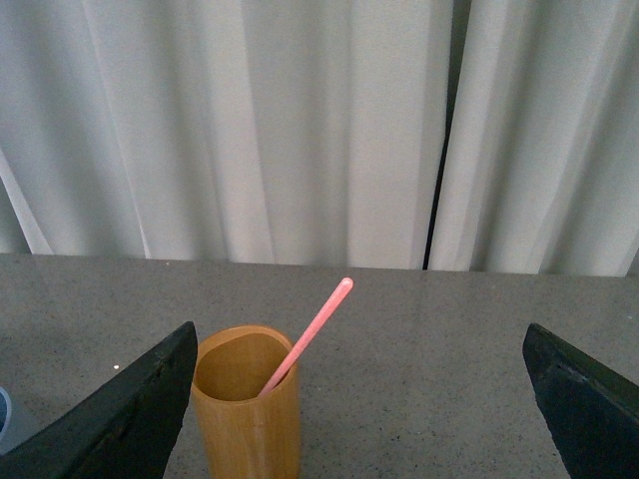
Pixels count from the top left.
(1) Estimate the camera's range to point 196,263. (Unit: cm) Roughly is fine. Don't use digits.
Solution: sixty-five centimetres
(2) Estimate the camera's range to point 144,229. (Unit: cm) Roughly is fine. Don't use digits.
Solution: sixty-four centimetres
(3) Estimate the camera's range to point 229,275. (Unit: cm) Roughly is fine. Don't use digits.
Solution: sixty-three centimetres
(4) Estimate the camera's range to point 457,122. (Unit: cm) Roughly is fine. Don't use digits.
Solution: fifty-three centimetres
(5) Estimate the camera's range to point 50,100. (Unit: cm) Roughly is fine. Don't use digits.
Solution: fifty-six centimetres
